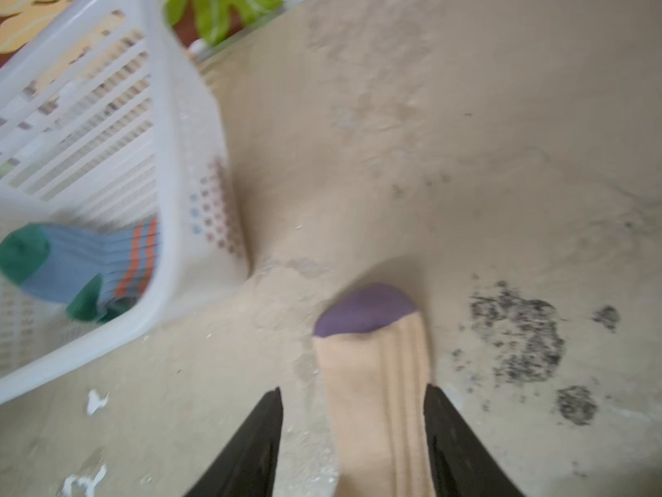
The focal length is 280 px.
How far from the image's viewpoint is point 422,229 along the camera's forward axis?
0.20 m

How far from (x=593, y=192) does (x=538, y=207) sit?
0.03m

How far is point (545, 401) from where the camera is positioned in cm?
15.1

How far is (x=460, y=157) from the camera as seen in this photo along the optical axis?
0.641 ft

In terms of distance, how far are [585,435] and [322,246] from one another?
0.631ft

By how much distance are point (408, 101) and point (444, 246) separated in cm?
11.5

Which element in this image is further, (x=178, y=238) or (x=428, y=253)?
(x=428, y=253)

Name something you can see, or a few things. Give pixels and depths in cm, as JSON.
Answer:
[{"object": "cream sock", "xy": [378, 387], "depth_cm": 18.9}]

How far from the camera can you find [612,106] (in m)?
0.16

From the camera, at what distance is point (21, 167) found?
32.8cm

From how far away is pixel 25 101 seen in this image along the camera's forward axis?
0.28 m

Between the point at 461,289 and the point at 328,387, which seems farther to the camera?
the point at 328,387

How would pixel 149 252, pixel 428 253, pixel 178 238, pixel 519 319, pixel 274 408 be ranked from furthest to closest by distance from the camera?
pixel 149 252 → pixel 428 253 → pixel 519 319 → pixel 178 238 → pixel 274 408

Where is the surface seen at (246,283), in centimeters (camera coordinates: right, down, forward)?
(-7.2, 2.9, 24.9)

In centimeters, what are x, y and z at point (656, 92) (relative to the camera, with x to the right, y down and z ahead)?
(19.8, -8.8, 15.5)

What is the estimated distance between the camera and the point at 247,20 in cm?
33.7

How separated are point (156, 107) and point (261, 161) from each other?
108mm

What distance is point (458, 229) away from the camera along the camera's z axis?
0.19 metres
